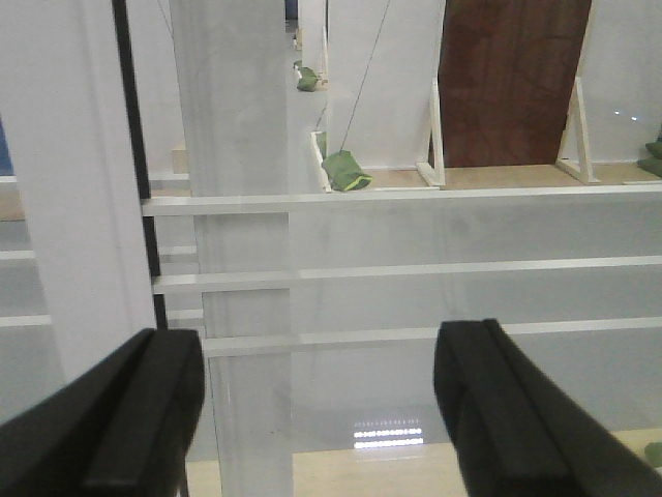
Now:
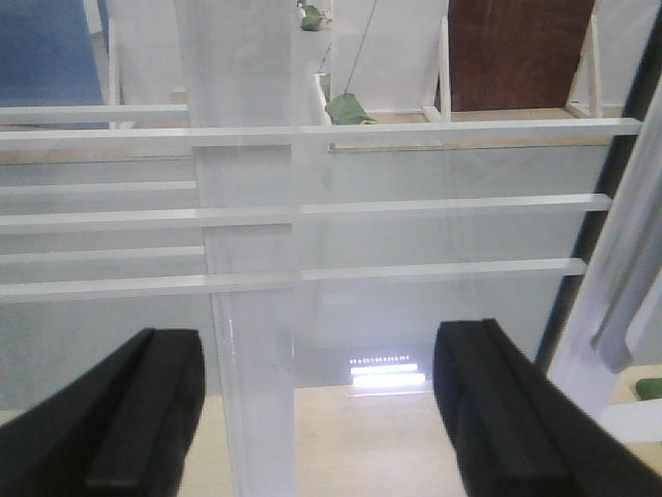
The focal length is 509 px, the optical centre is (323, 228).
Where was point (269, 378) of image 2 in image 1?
[267, 444]
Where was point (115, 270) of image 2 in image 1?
[114, 335]
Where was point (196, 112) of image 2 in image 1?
[197, 182]
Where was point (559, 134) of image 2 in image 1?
[547, 200]
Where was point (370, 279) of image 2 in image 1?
[368, 341]
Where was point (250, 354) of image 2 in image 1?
[248, 420]
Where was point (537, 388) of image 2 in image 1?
on the gripper
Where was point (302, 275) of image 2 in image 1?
[300, 339]
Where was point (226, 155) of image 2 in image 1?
[225, 222]
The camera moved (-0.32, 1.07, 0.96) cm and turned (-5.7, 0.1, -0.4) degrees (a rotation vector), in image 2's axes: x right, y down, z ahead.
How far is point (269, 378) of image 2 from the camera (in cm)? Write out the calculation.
Same point in image 1: (267, 444)
Lens distortion: small
Without the rotation = (267, 444) rotated by (5.7, -0.1, 0.4) degrees = (267, 386)
Disparity in y = 386 - 378 = 8 px, too small to triangulate
Depth by eye ≈ 50.8 cm
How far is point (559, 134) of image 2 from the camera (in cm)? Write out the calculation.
Same point in image 1: (547, 200)
Lens distortion: small
Without the rotation = (547, 200) rotated by (5.7, -0.1, 0.4) degrees = (549, 150)
Disparity in y = 150 - 134 = 16 px
Pixels from centre = 150 - 228 = -78 px
Depth = (focal length * move down - pixels from centre * move ahead) / disparity = (509 * 1.07 - (-78) * 0.96) / 16 = (544.63 - (-74.88)) / 16 = 619.51 / 16 = 38.7 cm
